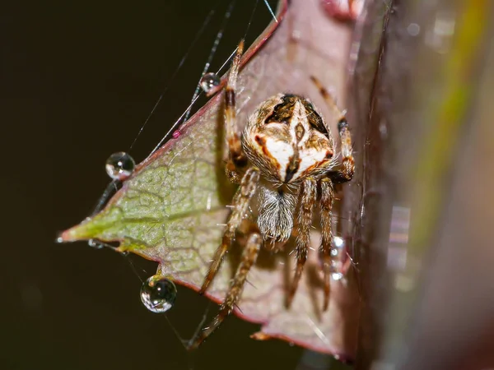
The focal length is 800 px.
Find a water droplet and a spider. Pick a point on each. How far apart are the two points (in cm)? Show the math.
Water droplet: pixel (158, 293), depth ≈ 3.7 cm
Spider: pixel (280, 184), depth ≈ 4.1 cm
Offset in the image plane ≈ 0.8 cm
Depth offset = 4.1 - 3.7 = 0.4 cm
Distance = √(offset in the image plane² + depth offset²) = √(0.8² + 0.4²) = 0.9 cm
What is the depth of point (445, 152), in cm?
2.8
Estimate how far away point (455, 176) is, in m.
0.03
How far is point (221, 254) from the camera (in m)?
0.04
